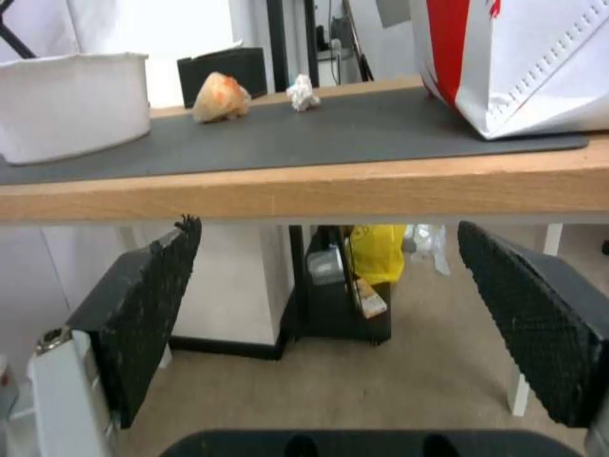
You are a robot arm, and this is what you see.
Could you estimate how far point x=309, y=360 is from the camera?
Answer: About 117.6 cm
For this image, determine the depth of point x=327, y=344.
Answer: About 122.1 cm
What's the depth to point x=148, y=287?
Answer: About 9.0 cm
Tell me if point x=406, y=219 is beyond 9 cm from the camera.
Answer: Yep
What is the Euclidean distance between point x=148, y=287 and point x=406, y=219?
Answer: About 17.0 cm
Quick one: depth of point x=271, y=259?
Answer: About 117.5 cm
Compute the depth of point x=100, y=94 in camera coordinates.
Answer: About 41.4 cm
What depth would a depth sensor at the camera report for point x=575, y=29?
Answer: About 20.4 cm
